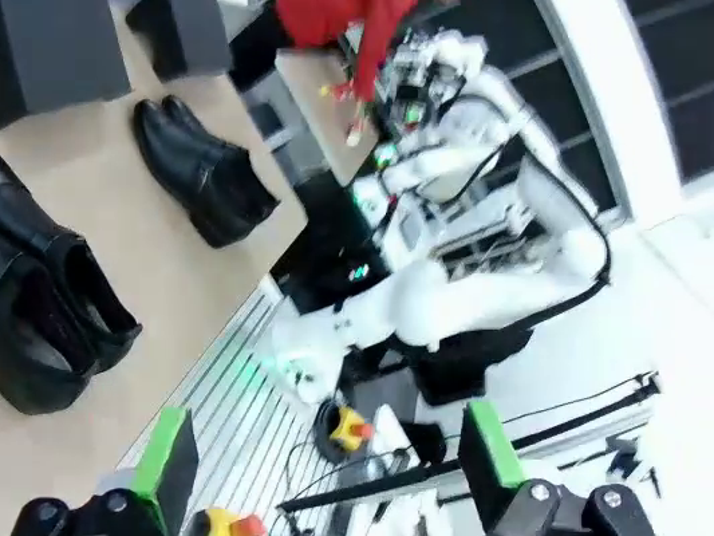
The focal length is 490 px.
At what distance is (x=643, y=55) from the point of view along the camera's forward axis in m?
3.642

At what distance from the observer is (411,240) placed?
2582mm

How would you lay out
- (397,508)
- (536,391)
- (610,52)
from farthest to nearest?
(610,52) → (536,391) → (397,508)

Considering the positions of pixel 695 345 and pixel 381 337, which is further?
pixel 695 345

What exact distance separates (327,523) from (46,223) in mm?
858

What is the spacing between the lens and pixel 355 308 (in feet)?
3.278

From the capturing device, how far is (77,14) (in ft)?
1.619

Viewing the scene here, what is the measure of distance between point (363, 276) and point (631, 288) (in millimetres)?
2348

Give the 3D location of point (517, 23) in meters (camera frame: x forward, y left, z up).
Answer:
(3.964, -1.513, 2.269)

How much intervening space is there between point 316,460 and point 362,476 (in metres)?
0.136

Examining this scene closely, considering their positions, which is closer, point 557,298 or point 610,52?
point 557,298

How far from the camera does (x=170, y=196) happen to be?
2.334 feet

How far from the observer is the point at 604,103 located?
12.678 feet

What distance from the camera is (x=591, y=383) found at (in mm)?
3059

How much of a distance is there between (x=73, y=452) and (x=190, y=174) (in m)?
0.438

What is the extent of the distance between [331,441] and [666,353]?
2.832m

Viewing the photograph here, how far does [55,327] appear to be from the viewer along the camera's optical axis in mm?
368

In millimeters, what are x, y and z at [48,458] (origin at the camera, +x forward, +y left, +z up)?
(372, 292, -181)

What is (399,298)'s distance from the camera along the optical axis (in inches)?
36.46

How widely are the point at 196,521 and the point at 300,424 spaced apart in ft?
1.340

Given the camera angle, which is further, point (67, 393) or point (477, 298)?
point (477, 298)

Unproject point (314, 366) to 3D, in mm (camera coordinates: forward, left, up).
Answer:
(1032, 92, -213)

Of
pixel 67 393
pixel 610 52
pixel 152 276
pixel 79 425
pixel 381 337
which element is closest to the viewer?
pixel 67 393
